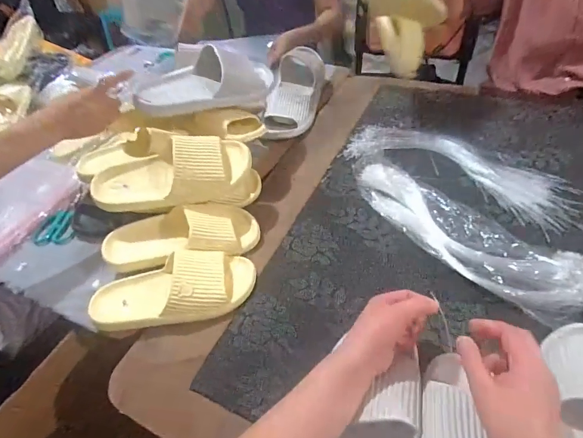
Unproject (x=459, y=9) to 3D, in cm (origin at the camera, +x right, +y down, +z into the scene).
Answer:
(43.9, -54.6, 94.6)

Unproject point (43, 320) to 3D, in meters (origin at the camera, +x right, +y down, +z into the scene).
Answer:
(-0.577, 0.235, 0.843)

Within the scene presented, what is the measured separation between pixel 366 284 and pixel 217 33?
112.1cm

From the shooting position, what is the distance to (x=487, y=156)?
2.410 ft

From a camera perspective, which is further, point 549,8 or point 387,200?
point 549,8

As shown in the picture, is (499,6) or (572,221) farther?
(499,6)

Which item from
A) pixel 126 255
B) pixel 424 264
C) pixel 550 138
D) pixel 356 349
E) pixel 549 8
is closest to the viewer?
pixel 356 349

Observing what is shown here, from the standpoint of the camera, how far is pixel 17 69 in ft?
3.420

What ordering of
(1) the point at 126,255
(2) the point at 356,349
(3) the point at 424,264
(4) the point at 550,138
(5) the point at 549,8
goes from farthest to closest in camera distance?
(5) the point at 549,8, (4) the point at 550,138, (1) the point at 126,255, (3) the point at 424,264, (2) the point at 356,349

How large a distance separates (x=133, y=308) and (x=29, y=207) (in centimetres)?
36.6

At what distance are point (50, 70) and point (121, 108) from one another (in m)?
0.635

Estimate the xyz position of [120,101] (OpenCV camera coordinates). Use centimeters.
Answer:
(-29.4, -20.1, 62.4)

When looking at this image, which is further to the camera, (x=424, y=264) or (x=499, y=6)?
(x=499, y=6)

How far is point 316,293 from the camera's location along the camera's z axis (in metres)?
0.557

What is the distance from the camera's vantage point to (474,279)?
1.748ft

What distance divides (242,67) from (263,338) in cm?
50.4

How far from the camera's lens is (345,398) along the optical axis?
38.0cm

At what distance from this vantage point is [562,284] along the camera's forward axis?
0.495 m

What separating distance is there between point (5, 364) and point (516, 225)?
1.039 m

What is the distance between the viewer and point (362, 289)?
558 millimetres

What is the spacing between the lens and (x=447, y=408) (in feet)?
1.273

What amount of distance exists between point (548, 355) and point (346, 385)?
0.253 m

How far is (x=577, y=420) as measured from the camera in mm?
393
